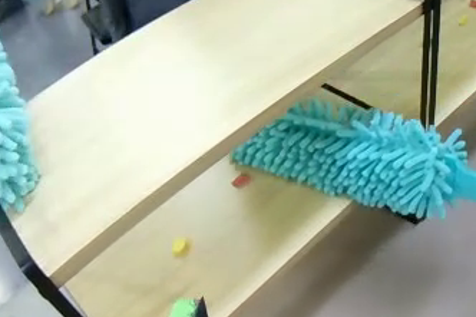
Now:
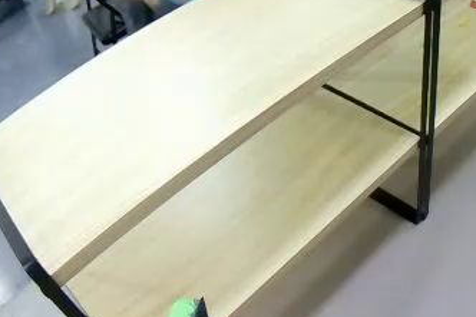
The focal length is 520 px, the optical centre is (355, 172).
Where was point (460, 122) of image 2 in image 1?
[460, 122]
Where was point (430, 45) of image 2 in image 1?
[430, 44]
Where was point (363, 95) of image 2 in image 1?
[362, 95]
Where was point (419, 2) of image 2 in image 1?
[418, 1]
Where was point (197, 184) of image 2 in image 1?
[195, 184]
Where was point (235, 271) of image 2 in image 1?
[234, 272]
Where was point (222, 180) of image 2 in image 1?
[221, 180]
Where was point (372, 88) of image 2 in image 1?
[371, 87]
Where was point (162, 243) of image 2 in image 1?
[161, 243]
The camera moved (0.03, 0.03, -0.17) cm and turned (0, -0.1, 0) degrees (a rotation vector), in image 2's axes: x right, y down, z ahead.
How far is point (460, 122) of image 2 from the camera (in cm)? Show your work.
In image 1: (460, 122)
Lens distortion: small
With the camera's turn undone = (460, 122) rotated by (0, 0.1, 0) degrees = (461, 122)
Shift in x = 461 − 460 = 1 px, too small to triangulate
Estimated depth ≈ 84.7 cm
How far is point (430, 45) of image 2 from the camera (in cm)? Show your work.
In image 1: (430, 44)
Lens distortion: small
With the camera's turn undone = (430, 44) rotated by (0, 0.1, 0) degrees = (431, 44)
Shift in x = 431 − 430 = 1 px, too small to triangulate
Estimated depth ≈ 49.6 cm
